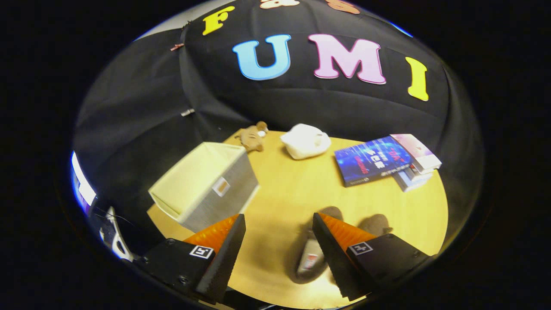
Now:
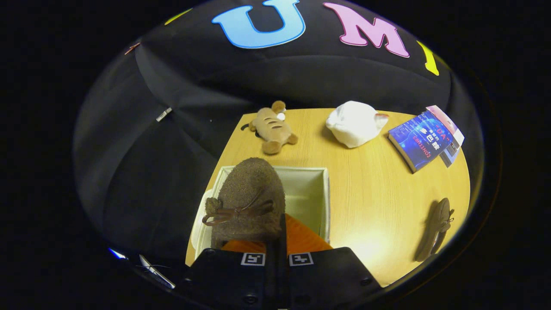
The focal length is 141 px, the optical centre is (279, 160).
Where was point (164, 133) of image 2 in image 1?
[182, 126]
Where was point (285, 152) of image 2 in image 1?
[251, 155]
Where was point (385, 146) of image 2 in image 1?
[328, 162]
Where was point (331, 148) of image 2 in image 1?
[282, 158]
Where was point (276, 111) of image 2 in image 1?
[258, 128]
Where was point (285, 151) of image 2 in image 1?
[251, 154]
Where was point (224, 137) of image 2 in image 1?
hidden
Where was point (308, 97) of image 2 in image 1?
[288, 123]
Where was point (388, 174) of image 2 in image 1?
[318, 181]
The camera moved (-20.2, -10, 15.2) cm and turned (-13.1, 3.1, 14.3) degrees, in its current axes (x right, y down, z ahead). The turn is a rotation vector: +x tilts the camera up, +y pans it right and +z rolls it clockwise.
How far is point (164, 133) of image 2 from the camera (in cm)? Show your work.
Match in image 1: (182, 126)
Lens distortion: too large to triangulate
Estimated depth: about 57.3 cm
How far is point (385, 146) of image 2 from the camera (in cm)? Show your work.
Match in image 1: (328, 162)
Lens distortion: too large to triangulate
Estimated depth: about 36.1 cm
